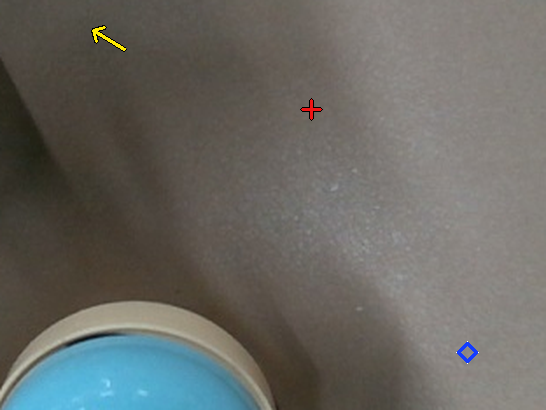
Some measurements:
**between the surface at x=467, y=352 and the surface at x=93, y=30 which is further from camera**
the surface at x=467, y=352

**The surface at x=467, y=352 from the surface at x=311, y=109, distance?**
around 64 mm

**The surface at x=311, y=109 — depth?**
around 142 mm

